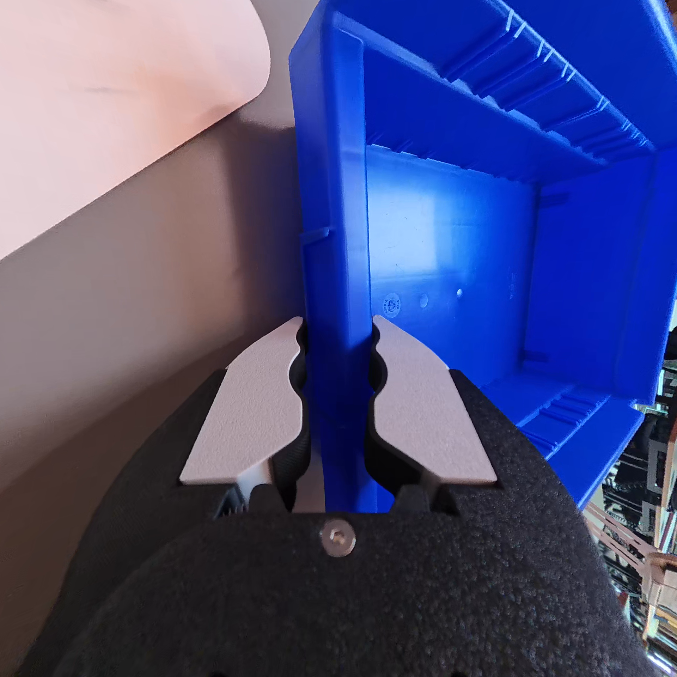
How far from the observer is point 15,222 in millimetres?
88

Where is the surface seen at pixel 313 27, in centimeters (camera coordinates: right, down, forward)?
(-0.8, -9.5, 8.7)

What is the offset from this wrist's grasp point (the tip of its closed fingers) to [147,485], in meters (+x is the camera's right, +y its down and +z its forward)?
(-0.041, 0.040, -0.083)

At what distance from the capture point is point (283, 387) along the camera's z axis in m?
0.09

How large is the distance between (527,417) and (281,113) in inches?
9.98

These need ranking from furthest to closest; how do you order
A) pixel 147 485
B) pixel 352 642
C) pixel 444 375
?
pixel 444 375 → pixel 147 485 → pixel 352 642

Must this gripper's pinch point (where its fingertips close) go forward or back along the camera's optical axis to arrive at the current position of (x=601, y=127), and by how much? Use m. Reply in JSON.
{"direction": "forward", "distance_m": 0.028}

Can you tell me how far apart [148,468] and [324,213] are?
91 mm

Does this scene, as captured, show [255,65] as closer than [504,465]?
No

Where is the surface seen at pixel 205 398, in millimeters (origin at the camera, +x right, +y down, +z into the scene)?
(-39, 18, 83)

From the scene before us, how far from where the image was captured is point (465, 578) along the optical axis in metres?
0.04

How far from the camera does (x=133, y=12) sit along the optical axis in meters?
0.10

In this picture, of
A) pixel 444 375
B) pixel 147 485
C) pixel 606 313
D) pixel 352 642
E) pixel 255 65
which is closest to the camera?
pixel 352 642

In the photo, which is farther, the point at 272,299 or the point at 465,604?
the point at 272,299

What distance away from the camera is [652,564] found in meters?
0.49

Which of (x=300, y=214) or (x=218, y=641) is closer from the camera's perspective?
(x=218, y=641)

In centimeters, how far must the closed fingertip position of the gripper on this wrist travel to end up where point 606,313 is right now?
26.8

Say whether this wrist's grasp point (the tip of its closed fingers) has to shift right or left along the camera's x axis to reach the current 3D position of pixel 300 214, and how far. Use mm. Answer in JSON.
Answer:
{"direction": "left", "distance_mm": 18}

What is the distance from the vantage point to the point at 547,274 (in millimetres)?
283

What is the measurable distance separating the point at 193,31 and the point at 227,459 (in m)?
0.15

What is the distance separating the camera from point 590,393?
0.26m

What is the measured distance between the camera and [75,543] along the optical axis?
11.0cm

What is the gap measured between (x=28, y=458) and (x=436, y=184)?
239 mm

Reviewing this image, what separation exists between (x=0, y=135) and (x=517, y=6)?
0.16m

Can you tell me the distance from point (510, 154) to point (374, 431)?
21.4 centimetres

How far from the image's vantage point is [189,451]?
6.8 cm

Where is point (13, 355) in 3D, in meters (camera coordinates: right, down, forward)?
(-0.106, 0.006, 0.093)
